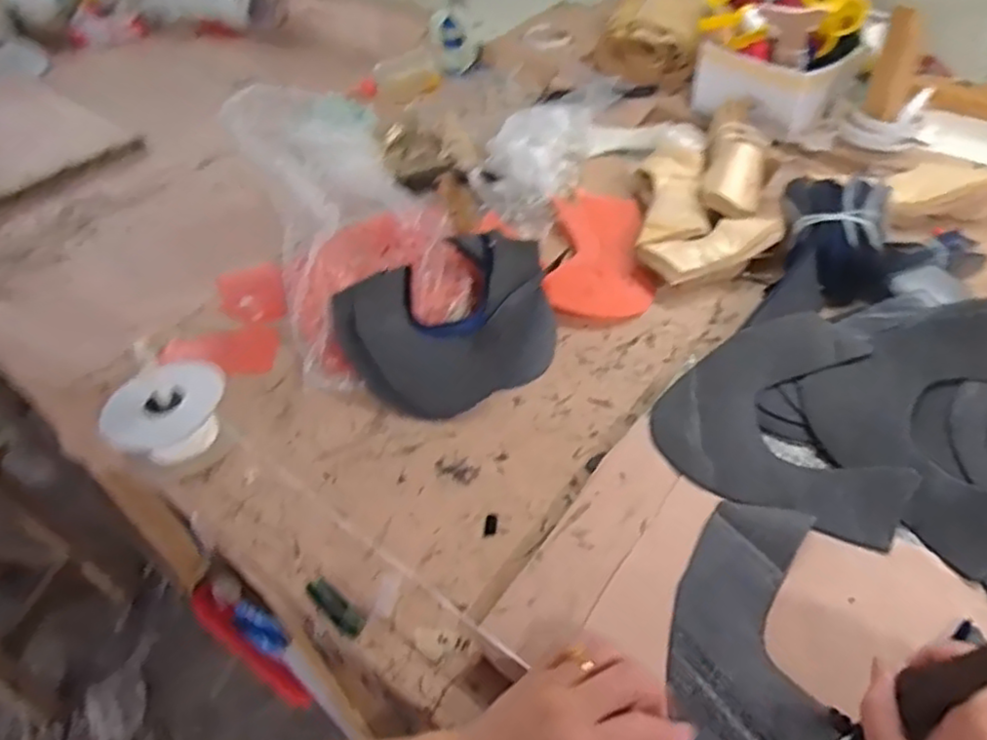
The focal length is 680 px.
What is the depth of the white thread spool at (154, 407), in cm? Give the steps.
Edges: (97, 421), (219, 421)
Actual span ~ 10.3 cm
Apparent span = 219 - 97 = 122 px
Distance from the camera = focal length * actual span / apparent span = 680 * 10.3 / 122 = 57.4 cm
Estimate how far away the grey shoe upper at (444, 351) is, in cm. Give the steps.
Edges: (345, 359), (542, 268)
Actual span ~ 21.4 cm
Apparent span = sqrt((542 - 345)**2 + (359 - 268)**2) = 217 px
Distance from the camera = focal length * actual span / apparent span = 680 * 21.4 / 217 = 67.1 cm
